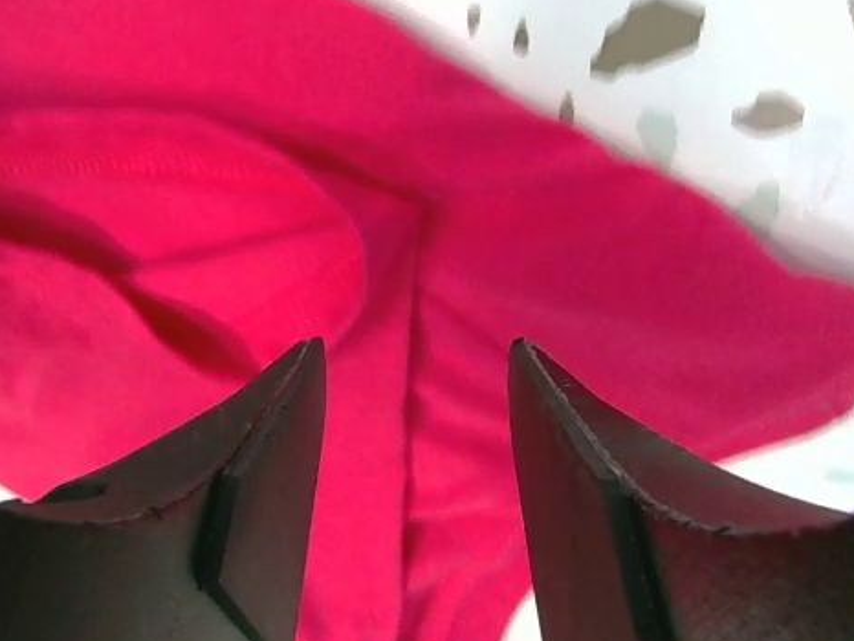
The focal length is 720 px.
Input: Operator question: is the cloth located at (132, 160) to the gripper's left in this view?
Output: Yes
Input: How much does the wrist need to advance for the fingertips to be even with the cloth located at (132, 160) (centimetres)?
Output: Moving straight along its axis, the tool tip reaches the level of the cloth located at (132, 160) after 6.2 cm.
